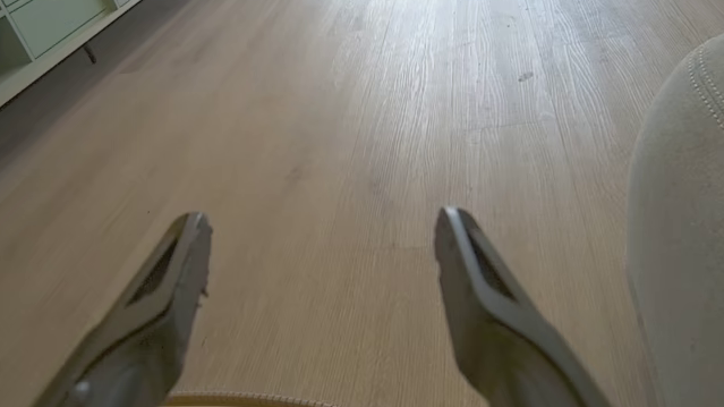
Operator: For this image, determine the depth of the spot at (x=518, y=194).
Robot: ~83.4 cm
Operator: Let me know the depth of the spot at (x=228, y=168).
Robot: ~107.9 cm
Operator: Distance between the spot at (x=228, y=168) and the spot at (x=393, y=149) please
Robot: ~32.8 cm
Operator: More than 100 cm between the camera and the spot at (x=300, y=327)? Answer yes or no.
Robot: No
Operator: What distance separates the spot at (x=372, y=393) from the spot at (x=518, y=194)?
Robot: ~36.3 cm
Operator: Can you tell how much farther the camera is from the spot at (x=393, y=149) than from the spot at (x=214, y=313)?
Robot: ~20.7 cm
